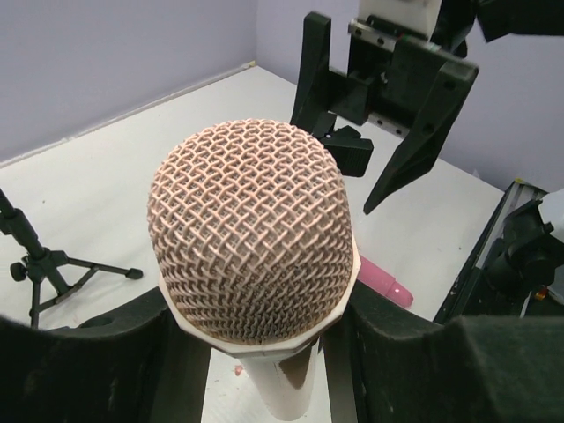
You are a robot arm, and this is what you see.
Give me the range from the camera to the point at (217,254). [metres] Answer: 0.067 metres.
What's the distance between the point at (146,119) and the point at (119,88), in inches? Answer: 3.1 inches.
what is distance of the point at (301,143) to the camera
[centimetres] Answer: 7.9 centimetres.
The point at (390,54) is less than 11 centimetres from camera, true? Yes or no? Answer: No.
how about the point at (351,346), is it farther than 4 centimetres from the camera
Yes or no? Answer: Yes.
